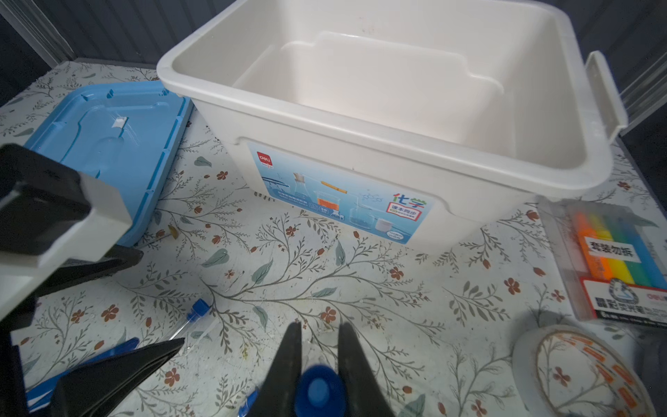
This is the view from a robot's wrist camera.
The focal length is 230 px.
Q: i need the depth for point column 240, row 271
A: 11.0 in
Q: is the camera less than 15 in away from point column 232, row 402
A: Yes
Q: Please give distance of point column 408, row 224 from point column 232, row 402.
A: 9.0 in
Q: Along the viewing direction, how far away is point column 249, row 16?
A: 10.5 in
Q: point column 205, row 265 or point column 380, row 328 nearer to camera
A: Point column 380, row 328
